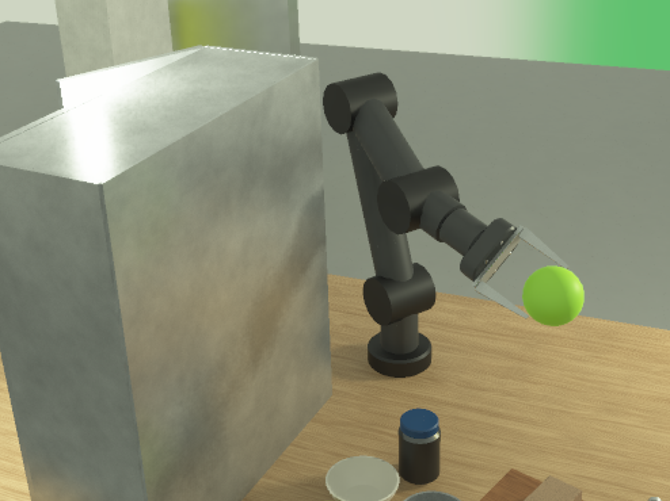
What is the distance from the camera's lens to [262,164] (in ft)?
4.34

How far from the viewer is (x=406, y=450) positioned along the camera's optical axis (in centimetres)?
144.2

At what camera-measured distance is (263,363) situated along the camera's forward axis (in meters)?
1.43

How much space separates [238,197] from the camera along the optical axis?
128.4 cm

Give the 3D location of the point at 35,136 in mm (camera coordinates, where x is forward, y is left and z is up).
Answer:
(1169, 350, 134)

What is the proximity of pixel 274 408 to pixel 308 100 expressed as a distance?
1.486 ft

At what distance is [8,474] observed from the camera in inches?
59.65

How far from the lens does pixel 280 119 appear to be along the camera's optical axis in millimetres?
1344

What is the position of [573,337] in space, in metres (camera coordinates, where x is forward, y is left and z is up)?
(1.805, -0.422, -0.155)

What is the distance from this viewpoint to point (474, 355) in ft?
5.79

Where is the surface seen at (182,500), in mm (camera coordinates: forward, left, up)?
(1300, 196, -321)

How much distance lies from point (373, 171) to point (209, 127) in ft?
1.56

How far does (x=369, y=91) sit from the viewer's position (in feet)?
5.23

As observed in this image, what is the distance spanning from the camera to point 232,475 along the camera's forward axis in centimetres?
141.0
